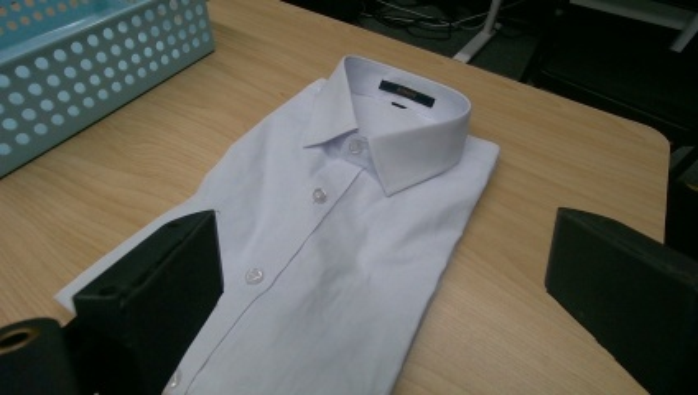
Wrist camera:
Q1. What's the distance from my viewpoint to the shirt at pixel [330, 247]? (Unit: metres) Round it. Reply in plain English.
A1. 0.25 m or so.

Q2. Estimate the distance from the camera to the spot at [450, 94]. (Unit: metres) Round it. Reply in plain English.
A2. The camera is 0.34 m from the spot at [450, 94].

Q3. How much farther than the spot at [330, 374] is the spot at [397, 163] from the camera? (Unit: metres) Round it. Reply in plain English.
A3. By about 0.09 m.

